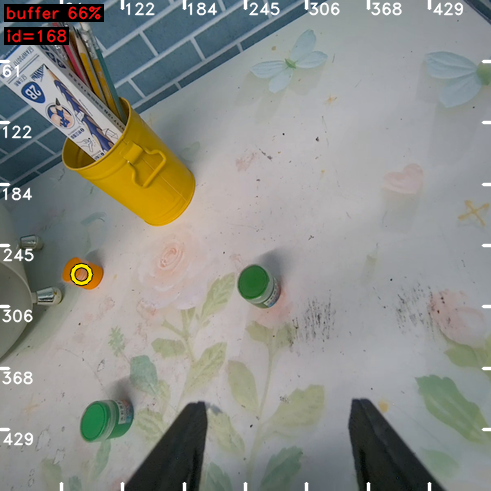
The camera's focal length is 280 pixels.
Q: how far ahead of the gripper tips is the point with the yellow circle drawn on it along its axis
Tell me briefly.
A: Around 24.7 cm to go.
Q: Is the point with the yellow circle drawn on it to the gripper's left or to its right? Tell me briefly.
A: From what I can see, left.
